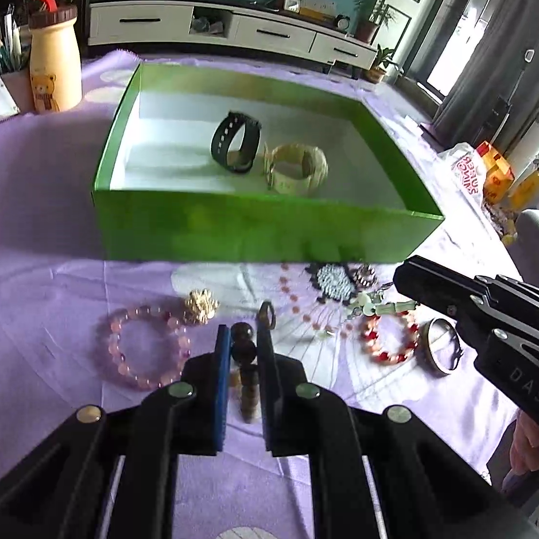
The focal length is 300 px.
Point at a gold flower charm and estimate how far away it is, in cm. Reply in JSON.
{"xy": [199, 303], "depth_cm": 19.3}
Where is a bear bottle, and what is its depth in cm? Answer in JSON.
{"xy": [54, 58], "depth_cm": 24.1}
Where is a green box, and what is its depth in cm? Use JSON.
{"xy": [165, 202], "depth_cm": 16.5}
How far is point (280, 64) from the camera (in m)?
1.739
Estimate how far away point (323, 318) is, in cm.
22.2
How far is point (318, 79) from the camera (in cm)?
54.5
